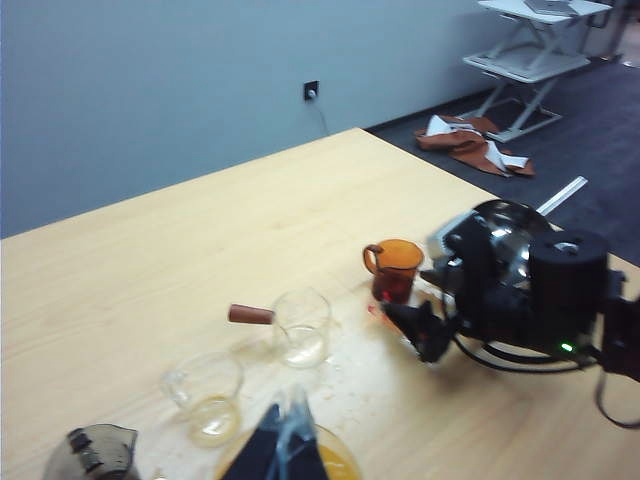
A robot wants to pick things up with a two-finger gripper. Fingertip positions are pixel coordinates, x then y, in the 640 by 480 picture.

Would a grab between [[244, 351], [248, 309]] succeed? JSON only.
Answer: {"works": true}

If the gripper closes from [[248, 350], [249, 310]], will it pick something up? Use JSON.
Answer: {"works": true}

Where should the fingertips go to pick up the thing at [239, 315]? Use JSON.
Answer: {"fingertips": [[219, 338], [280, 319]]}

